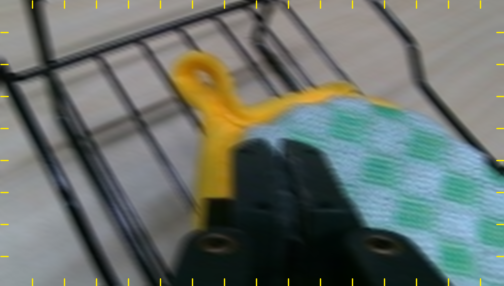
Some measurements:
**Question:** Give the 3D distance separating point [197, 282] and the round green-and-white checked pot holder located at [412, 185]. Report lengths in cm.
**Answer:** 9.6

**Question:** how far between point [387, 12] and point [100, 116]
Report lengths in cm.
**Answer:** 12.8

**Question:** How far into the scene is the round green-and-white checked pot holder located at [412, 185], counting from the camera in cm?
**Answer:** 13.8

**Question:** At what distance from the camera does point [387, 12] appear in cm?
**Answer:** 17.9

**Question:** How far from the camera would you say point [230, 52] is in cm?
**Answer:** 22.0

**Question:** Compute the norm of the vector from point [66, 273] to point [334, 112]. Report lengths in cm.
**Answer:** 10.9

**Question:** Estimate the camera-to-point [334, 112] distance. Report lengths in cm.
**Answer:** 14.3

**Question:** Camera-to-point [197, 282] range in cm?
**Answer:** 6.3

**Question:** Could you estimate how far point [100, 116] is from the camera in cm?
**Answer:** 18.4

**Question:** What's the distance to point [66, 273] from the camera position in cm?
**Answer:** 15.0

